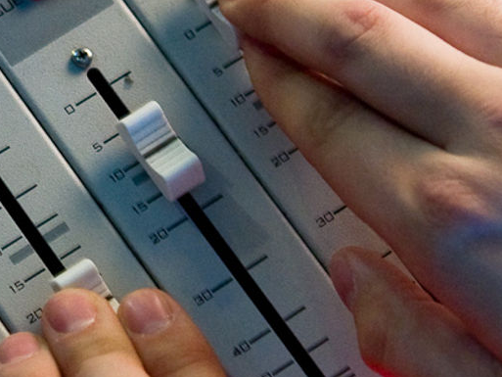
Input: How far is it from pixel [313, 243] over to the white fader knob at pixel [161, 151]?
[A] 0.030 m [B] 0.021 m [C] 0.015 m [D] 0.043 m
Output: D
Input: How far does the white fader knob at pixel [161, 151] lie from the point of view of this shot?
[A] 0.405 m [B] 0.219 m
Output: A
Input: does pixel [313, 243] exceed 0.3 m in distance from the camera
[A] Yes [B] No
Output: A
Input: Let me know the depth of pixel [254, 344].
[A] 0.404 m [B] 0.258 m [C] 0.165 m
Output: A
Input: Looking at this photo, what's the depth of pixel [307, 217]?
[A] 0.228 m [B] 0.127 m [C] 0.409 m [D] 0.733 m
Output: C
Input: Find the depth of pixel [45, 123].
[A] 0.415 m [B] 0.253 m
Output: A
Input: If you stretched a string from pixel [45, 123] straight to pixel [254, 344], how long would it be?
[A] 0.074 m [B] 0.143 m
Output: A
